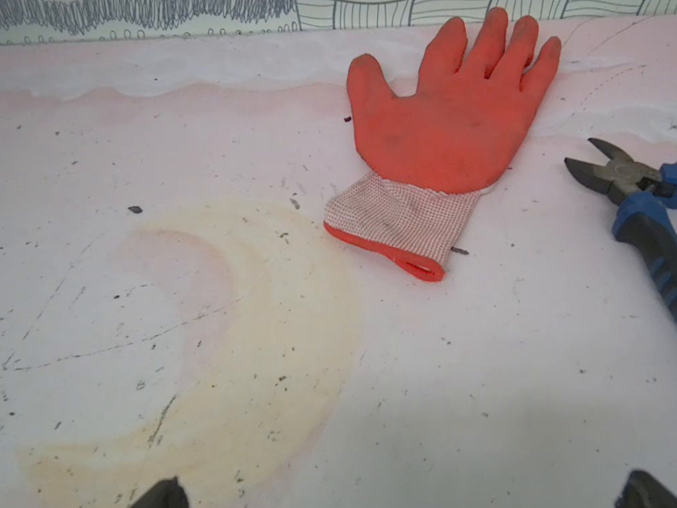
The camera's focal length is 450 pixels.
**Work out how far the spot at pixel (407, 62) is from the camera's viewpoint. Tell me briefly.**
33.0 cm.

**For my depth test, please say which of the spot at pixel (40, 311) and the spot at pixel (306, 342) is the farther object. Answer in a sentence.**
The spot at pixel (40, 311), it's more distant.

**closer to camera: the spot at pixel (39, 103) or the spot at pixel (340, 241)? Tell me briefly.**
Looks like the spot at pixel (340, 241).

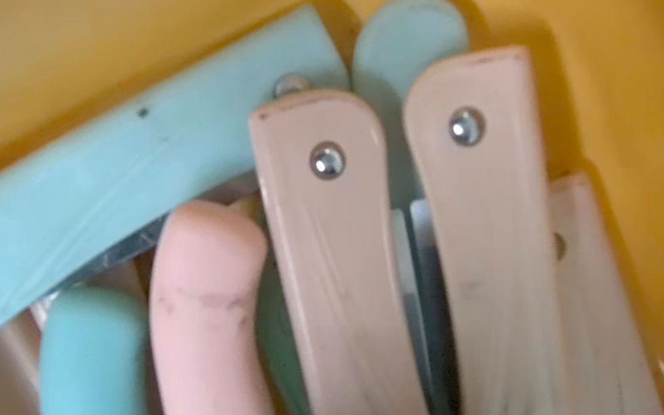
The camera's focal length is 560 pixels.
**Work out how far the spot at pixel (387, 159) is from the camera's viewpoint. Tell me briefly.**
8.9 cm.

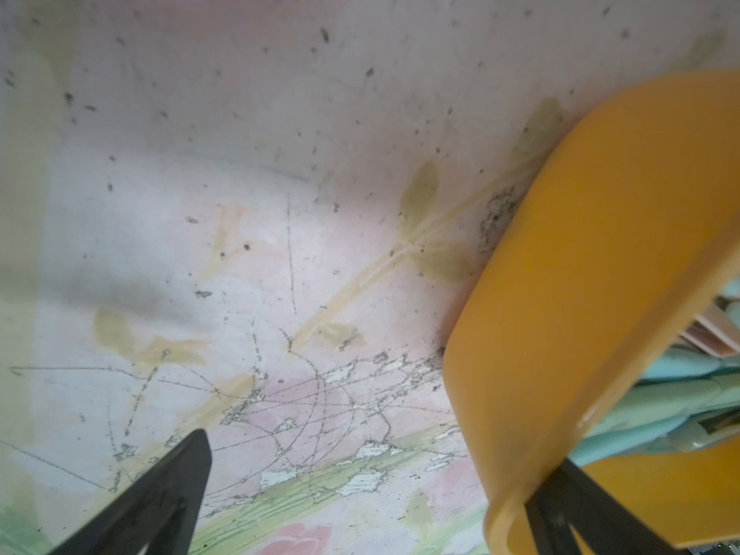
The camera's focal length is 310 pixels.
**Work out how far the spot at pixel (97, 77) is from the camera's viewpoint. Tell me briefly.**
7.2 cm.

